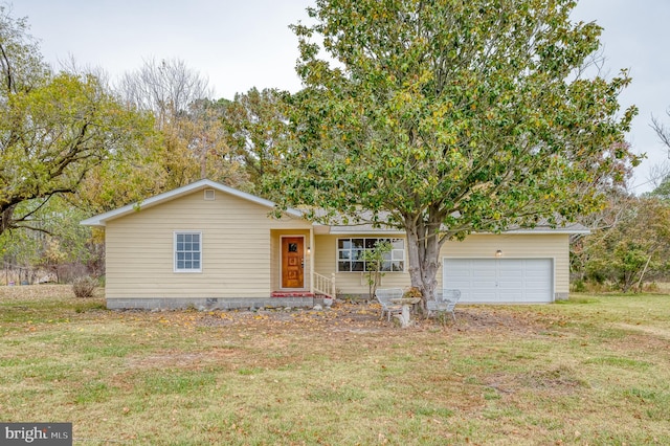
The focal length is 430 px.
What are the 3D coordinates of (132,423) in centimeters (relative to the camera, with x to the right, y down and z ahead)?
(-202, 200, 432)

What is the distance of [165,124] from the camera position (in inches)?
850

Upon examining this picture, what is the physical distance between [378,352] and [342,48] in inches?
291

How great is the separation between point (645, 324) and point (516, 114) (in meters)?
6.42

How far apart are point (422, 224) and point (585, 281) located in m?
14.5

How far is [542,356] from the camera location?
7.17 metres

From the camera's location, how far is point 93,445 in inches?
151

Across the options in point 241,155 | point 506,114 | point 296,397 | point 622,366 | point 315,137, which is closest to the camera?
point 296,397

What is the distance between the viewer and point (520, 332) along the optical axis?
9562 mm

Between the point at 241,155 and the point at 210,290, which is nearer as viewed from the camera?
the point at 210,290

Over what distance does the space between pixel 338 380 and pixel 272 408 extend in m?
1.28

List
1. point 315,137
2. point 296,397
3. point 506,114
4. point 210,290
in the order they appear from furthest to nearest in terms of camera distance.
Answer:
point 210,290, point 315,137, point 506,114, point 296,397

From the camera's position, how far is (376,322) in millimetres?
10719

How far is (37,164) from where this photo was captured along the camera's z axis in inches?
430

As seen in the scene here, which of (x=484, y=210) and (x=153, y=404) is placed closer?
(x=153, y=404)

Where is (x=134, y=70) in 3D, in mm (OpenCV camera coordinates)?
(-11175, -8490, 24078)

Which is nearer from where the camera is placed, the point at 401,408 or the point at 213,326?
the point at 401,408

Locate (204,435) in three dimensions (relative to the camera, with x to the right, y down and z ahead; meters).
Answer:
(-1.23, 2.00, 4.07)

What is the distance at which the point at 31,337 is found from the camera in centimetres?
867

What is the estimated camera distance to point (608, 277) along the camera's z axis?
67.9 ft

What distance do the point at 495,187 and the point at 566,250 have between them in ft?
27.6

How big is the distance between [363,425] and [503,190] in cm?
717

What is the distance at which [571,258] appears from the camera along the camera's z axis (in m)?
22.0
